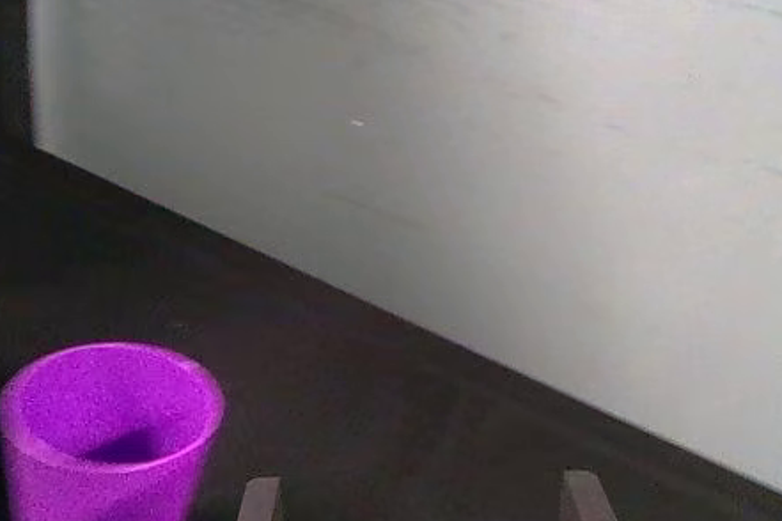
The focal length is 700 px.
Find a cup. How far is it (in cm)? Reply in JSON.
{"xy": [109, 424], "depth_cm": 25.8}
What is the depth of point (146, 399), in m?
0.257
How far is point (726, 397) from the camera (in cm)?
71.8
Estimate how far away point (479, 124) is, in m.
0.741
